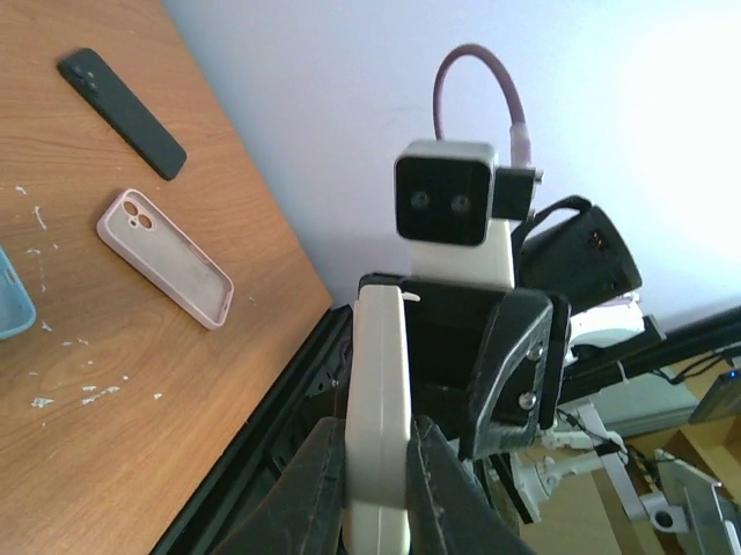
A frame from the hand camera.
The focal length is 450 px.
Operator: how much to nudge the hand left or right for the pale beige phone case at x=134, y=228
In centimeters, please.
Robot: 22.4 cm to the left
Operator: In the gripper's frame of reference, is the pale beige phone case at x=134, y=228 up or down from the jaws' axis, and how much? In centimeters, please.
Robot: 6.3 cm down
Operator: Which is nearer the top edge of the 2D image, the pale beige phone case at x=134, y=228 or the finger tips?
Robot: the pale beige phone case at x=134, y=228
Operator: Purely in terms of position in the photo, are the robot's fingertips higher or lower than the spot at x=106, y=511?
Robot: higher
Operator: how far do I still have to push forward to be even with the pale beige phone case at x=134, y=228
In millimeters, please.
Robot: 332 mm
